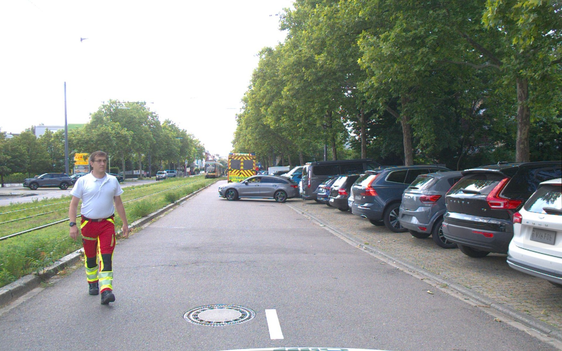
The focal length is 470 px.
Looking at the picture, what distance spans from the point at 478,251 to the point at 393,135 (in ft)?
89.6

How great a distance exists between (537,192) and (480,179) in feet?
4.83

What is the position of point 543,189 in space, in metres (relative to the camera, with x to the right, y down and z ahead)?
(3.29, 0.21, 6.02)

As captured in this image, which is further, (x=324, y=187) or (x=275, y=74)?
(x=275, y=74)

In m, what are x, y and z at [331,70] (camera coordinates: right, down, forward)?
(2.36, -5.04, 24.40)

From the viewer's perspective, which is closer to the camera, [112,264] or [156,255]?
[112,264]

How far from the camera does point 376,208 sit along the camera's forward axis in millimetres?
12260

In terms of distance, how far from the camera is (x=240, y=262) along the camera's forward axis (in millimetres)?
8238

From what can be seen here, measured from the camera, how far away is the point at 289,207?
22107mm

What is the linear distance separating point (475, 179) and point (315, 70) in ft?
57.7

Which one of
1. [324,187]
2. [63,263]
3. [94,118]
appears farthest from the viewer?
[94,118]

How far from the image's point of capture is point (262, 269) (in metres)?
7.74

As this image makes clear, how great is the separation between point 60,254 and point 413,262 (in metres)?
5.79

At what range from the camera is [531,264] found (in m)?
5.49

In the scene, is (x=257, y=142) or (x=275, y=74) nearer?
(x=275, y=74)

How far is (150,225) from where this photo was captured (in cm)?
1355

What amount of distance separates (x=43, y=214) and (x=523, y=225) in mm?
16553

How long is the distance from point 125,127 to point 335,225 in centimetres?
7051

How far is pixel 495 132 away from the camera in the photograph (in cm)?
3307

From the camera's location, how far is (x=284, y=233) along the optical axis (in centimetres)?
1236

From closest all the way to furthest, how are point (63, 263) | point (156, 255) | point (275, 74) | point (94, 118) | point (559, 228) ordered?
point (559, 228) → point (63, 263) → point (156, 255) → point (275, 74) → point (94, 118)

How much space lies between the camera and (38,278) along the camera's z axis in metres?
6.38

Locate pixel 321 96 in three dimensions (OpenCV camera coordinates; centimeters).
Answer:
(191, -381, 2488)
